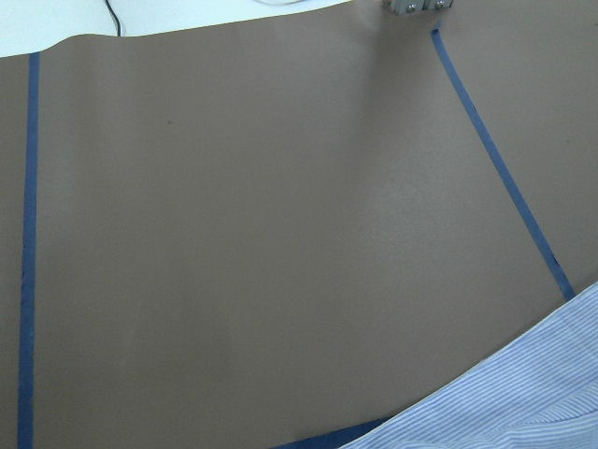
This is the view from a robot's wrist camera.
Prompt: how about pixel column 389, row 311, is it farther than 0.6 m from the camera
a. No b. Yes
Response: a

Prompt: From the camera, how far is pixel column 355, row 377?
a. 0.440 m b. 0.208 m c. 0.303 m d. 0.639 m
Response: c

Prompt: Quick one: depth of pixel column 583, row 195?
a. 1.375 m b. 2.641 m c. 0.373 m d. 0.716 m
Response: c

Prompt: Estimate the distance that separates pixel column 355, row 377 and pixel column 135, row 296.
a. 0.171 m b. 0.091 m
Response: a

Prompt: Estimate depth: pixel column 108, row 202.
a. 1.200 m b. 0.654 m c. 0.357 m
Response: c

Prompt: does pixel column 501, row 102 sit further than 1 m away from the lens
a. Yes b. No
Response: b

